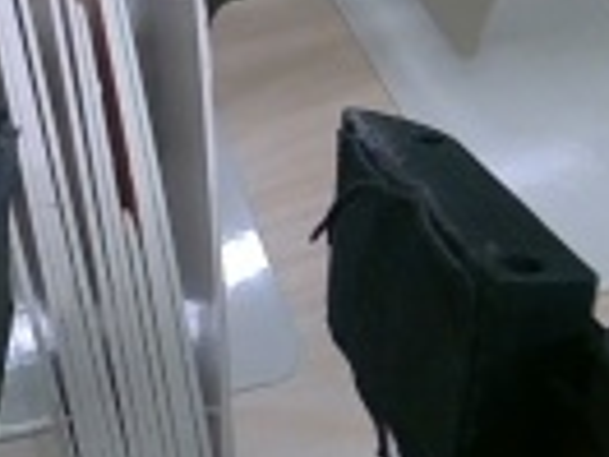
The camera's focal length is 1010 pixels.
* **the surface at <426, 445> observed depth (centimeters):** 8.9
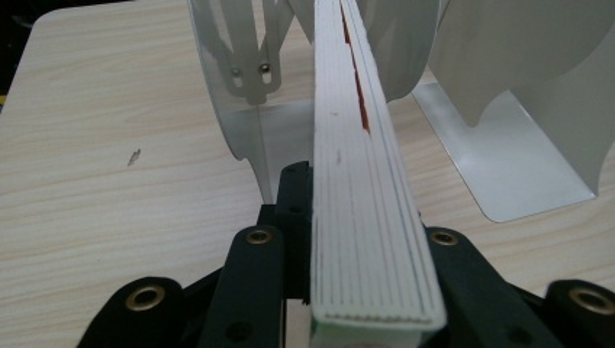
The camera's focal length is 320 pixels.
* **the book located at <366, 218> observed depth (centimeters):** 7.0
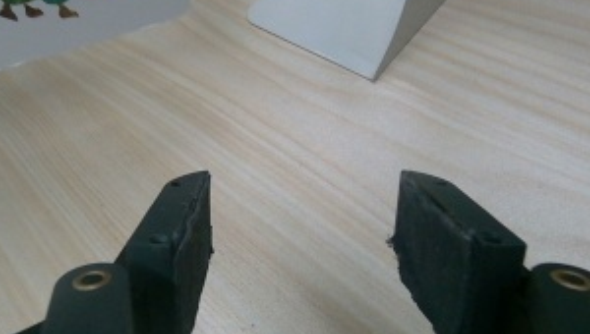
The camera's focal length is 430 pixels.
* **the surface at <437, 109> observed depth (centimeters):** 17.7
